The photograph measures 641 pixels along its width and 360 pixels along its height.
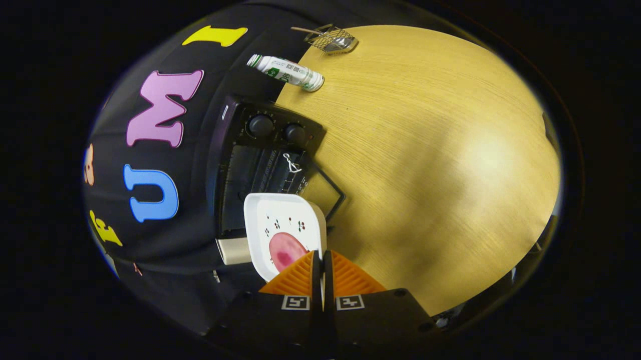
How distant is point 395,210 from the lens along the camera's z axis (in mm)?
233

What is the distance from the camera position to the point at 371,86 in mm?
248

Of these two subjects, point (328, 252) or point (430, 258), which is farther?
point (430, 258)

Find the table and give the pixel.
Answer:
[493,155]

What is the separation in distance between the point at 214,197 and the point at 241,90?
0.566 meters

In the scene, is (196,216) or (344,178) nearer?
(344,178)

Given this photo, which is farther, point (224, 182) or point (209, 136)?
point (209, 136)

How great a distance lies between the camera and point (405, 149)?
0.720ft

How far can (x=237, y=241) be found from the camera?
553mm

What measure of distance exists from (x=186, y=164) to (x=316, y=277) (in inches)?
30.83

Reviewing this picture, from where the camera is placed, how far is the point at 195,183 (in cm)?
61.5

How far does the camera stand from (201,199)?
2.220 feet

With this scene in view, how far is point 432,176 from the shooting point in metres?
0.192

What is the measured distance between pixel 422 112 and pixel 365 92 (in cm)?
12.4

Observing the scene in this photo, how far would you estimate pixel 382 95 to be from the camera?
0.236m

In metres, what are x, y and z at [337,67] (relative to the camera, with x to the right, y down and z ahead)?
(0.032, -0.338, 0.299)

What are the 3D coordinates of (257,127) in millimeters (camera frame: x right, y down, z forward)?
(-98, -98, 210)

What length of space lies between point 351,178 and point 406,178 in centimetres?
10.1
